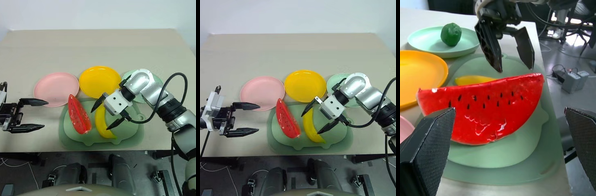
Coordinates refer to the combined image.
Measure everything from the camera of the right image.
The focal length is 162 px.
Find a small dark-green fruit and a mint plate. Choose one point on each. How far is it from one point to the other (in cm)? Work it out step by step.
Small dark-green fruit: pixel (451, 34), depth ≈ 40.7 cm
Mint plate: pixel (426, 40), depth ≈ 44.8 cm
Gap in the image plane ≈ 8.1 cm
Depth gap = 44.8 - 40.7 = 4.1 cm
Straight-line distance = sqrt(gap in the image plane^2 + depth gap^2) = sqrt(8.1^2 + 4.1^2) = 9.1 cm
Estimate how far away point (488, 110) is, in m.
0.194
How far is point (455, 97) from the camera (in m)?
0.179
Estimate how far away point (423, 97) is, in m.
0.167
